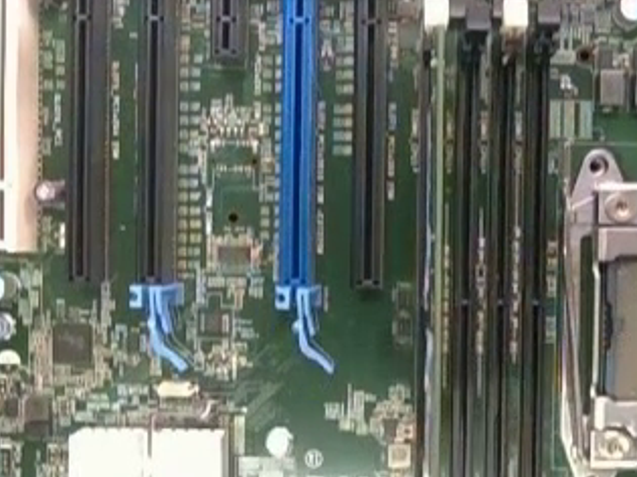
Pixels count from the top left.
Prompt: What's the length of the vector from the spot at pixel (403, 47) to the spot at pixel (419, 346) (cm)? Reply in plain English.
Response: Roughly 8.8 cm in a straight line.

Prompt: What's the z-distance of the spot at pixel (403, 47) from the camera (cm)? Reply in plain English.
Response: 23.5 cm, roughly.

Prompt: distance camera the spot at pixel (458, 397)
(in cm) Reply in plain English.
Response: It's roughly 22.9 cm from the lens.

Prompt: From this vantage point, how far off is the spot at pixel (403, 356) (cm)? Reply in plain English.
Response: It's about 23.3 cm away.

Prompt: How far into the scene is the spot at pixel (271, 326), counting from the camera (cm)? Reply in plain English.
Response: The camera is 23.7 cm from the spot at pixel (271, 326).

